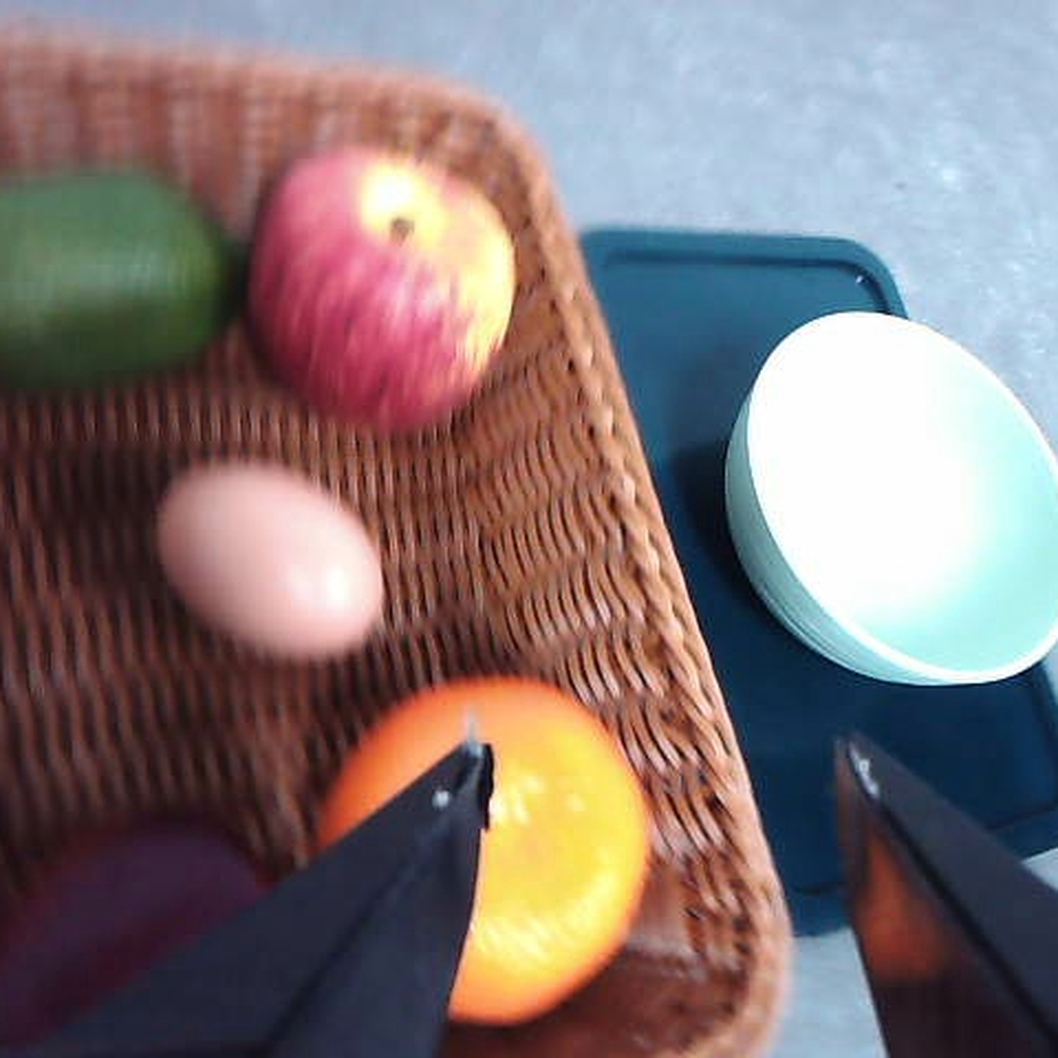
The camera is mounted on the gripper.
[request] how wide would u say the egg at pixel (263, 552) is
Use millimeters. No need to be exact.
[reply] 59 mm
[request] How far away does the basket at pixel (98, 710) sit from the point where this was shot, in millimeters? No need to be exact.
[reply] 252 mm
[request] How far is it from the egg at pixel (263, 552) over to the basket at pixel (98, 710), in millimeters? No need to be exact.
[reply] 59 mm
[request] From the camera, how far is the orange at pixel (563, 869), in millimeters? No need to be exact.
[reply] 228 mm
